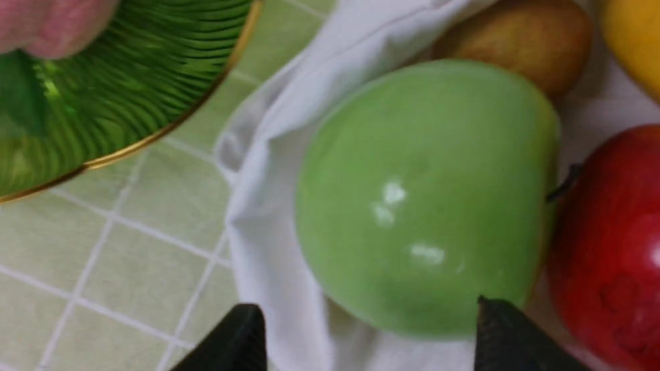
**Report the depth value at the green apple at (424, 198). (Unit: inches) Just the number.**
6.0

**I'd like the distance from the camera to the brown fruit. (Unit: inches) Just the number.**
7.9

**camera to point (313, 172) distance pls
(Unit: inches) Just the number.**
6.8

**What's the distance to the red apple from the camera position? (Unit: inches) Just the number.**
6.4

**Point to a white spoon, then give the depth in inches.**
White spoon not visible

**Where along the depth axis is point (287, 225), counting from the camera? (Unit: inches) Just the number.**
8.3

